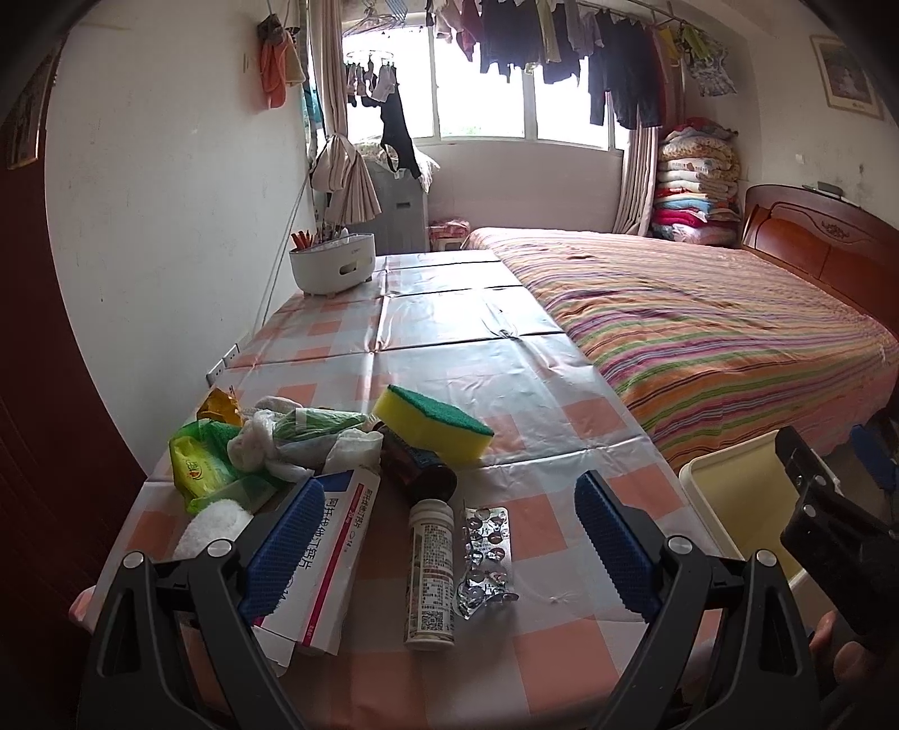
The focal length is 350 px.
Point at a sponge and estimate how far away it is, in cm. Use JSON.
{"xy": [433, 424], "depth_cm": 24.8}
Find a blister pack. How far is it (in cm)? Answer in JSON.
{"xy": [486, 553], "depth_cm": 21.6}
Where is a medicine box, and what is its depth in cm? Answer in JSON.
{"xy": [329, 553], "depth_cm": 17.6}
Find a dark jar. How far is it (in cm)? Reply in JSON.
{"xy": [419, 469], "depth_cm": 23.8}
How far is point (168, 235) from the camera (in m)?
0.52
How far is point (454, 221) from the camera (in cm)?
236.4
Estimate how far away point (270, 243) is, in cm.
105.4
